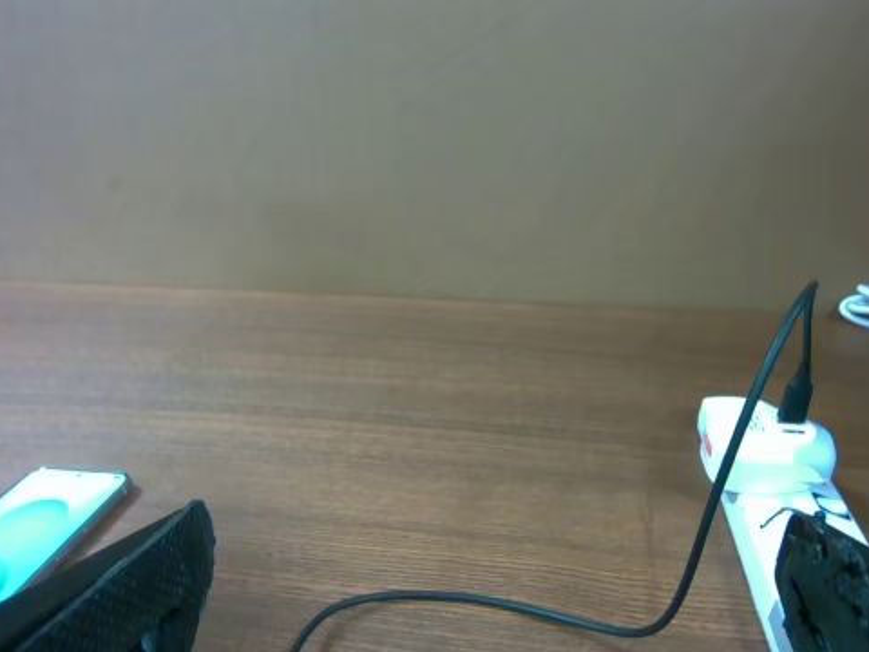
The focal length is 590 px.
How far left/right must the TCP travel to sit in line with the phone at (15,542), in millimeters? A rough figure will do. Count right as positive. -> -266
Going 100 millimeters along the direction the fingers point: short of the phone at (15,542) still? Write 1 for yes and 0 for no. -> 1
